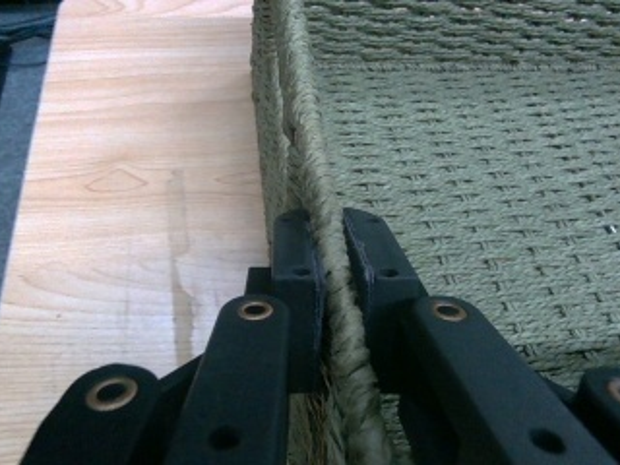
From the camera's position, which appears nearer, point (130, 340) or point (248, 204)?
point (130, 340)

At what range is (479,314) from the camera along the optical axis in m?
0.074

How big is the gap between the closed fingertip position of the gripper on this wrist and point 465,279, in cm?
11.7

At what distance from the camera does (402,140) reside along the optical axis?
0.827 feet

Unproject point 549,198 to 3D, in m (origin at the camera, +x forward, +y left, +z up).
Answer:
(0.241, -0.133, 0.019)

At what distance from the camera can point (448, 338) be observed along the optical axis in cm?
6.7

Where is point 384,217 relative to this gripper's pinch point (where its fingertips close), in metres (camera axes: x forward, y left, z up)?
(0.106, -0.035, 0.015)

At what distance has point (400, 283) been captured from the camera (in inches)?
3.12

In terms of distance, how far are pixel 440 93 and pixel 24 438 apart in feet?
0.943

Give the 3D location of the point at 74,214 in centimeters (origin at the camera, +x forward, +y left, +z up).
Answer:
(20.9, 12.1, 1.0)

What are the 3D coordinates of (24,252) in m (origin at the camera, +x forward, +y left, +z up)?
(0.194, 0.138, -0.010)

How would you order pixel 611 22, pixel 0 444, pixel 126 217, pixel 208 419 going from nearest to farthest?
pixel 208 419, pixel 0 444, pixel 126 217, pixel 611 22

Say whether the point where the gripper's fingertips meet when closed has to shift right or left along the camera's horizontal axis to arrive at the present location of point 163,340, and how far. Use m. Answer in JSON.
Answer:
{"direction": "left", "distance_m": 0.068}

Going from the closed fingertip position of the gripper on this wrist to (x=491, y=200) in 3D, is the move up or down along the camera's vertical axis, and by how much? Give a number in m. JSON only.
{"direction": "up", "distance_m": 0.025}

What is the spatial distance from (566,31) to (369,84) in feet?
0.463

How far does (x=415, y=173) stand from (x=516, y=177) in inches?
2.35

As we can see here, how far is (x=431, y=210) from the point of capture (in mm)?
226

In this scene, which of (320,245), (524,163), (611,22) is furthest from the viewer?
(611,22)

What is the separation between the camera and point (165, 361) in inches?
6.96

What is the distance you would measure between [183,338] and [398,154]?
6.07 inches

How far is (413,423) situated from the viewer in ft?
0.236

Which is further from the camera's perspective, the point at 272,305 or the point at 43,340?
the point at 43,340

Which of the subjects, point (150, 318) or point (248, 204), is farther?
point (248, 204)

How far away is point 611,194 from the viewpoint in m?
0.248

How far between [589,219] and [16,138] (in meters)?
1.145

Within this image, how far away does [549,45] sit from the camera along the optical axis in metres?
0.297

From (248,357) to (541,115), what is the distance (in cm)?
28.5
